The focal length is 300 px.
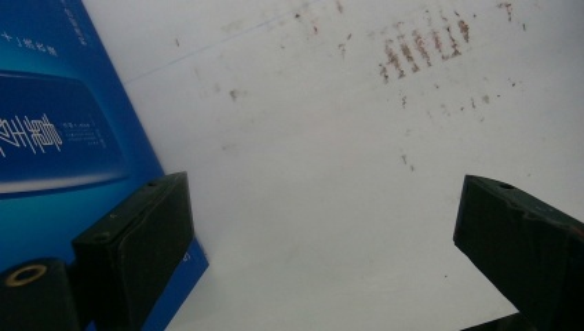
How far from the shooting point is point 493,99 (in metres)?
0.23

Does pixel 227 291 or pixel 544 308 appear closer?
pixel 544 308

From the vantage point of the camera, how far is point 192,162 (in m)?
0.24

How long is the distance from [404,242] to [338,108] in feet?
0.40

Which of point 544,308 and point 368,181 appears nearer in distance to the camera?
point 544,308

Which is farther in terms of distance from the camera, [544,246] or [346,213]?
[346,213]

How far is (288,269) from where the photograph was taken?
255mm

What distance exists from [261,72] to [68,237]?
0.16 meters

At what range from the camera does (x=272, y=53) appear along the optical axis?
0.23m

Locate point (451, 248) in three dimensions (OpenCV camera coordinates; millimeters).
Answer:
(132, 69, 248)

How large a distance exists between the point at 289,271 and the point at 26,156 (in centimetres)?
19.3

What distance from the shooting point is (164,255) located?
0.262 feet

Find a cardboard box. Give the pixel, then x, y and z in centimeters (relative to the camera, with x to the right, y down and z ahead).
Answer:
[62,145], at (-11.8, -1.1, 15.3)

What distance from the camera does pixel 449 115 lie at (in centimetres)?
23.2

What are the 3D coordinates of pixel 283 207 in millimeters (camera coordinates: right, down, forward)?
(-8, 34, 247)

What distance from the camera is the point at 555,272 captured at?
2.41 inches

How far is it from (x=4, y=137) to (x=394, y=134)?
0.23 meters

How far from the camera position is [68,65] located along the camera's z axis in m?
0.18
